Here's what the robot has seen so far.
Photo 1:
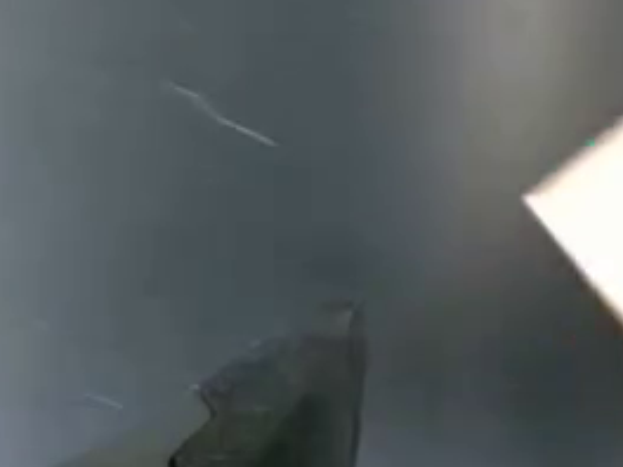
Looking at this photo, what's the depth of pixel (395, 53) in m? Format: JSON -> {"estimate_m": 0.169}
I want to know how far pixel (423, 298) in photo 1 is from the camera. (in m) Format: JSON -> {"estimate_m": 0.163}
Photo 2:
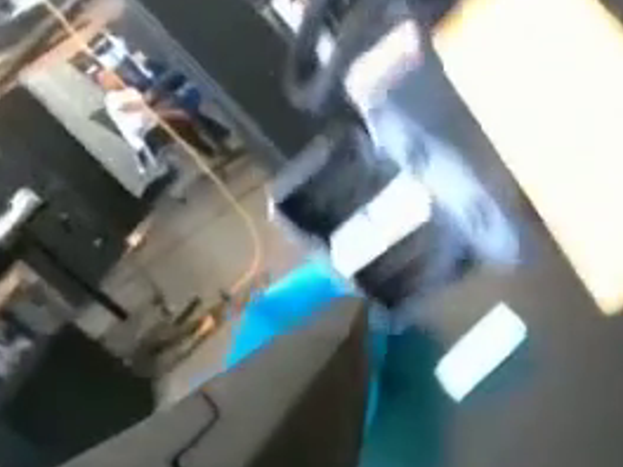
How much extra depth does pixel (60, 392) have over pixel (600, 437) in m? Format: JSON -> {"estimate_m": 3.192}
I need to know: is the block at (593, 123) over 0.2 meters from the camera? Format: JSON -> {"estimate": false}
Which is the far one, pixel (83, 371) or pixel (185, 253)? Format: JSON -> {"estimate": "pixel (185, 253)"}
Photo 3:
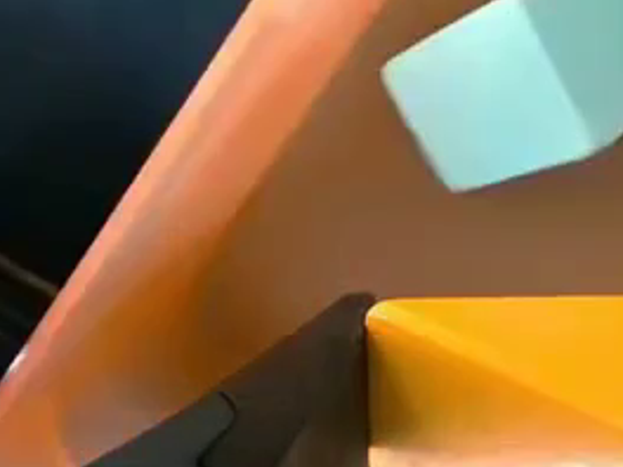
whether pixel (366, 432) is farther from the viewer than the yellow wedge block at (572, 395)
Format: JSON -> {"estimate": true}
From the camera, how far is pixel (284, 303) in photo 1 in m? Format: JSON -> {"estimate_m": 0.171}
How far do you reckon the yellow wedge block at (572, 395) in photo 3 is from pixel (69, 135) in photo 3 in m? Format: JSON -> {"estimate_m": 0.127}
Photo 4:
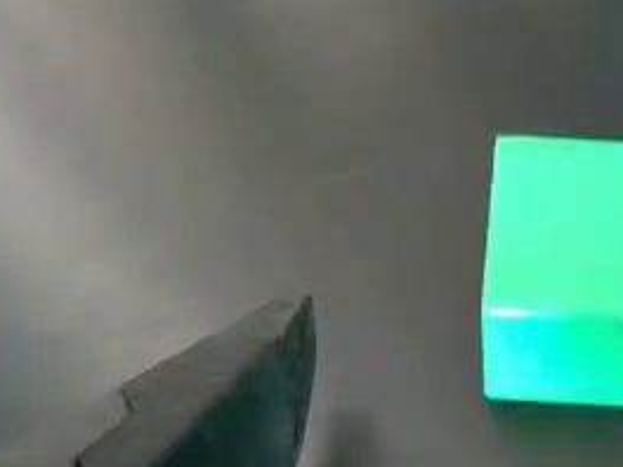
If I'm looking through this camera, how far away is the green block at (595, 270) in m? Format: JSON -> {"estimate_m": 0.093}
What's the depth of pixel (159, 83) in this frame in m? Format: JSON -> {"estimate_m": 0.174}
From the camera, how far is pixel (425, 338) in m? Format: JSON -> {"estimate_m": 0.127}
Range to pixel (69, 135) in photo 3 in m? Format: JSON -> {"estimate_m": 0.169}
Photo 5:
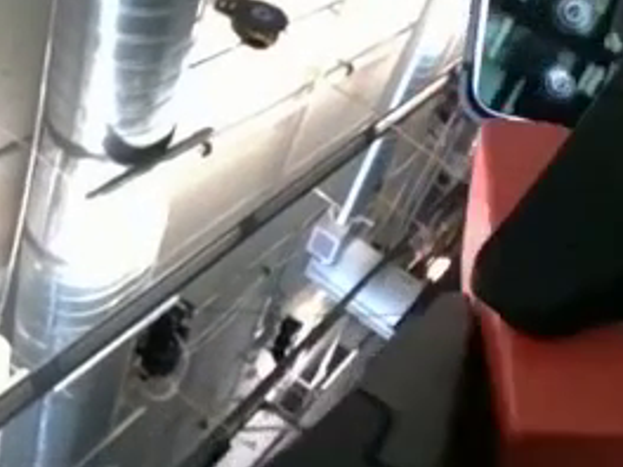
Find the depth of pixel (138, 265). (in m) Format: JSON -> {"estimate_m": 3.837}
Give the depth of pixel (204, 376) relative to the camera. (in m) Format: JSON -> {"estimate_m": 4.977}
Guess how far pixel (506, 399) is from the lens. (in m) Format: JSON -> {"estimate_m": 0.073}
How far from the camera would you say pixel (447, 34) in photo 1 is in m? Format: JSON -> {"estimate_m": 0.166}
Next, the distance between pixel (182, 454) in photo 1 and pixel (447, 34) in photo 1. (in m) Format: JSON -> {"estimate_m": 0.125}
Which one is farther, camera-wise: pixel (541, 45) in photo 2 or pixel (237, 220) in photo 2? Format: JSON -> {"estimate": "pixel (237, 220) in photo 2"}
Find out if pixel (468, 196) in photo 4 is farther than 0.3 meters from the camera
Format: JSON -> {"estimate": false}
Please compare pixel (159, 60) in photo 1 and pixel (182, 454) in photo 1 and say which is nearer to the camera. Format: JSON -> {"estimate": "pixel (182, 454) in photo 1"}
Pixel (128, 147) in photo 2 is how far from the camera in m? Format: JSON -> {"estimate_m": 5.150}
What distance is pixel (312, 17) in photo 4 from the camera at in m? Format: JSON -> {"estimate_m": 0.179}
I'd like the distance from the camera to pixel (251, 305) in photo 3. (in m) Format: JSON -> {"estimate_m": 0.167}
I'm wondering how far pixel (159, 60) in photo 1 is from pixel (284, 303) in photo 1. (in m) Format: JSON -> {"estimate_m": 0.063}
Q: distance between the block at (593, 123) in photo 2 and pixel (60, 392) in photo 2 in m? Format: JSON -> {"estimate_m": 3.686}
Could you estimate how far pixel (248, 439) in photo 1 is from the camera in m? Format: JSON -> {"estimate_m": 0.067}
